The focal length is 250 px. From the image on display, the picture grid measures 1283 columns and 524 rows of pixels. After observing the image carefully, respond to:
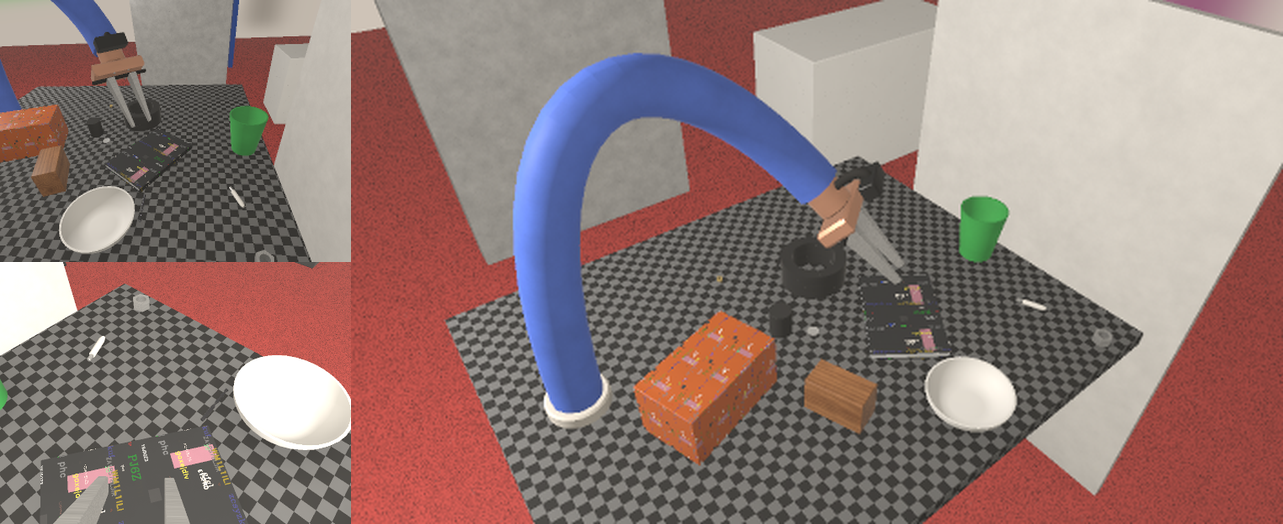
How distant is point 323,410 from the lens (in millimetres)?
303

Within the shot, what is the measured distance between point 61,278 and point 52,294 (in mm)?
45

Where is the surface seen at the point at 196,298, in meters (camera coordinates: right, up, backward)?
(0.132, 0.621, -1.729)

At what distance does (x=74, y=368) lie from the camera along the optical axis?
1.094ft

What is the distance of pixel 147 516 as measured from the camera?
0.215 meters

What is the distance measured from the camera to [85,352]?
0.354 meters

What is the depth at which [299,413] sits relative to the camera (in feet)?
1.010

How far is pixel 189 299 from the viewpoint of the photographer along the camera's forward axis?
5.641 ft

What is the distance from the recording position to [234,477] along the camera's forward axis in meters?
0.256

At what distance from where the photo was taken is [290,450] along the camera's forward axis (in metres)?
0.281

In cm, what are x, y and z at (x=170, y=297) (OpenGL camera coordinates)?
(-4.1, 63.7, -172.6)

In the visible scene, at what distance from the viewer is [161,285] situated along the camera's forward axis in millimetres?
1808

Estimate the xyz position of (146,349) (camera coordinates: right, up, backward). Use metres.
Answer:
(-0.044, 0.063, -0.366)
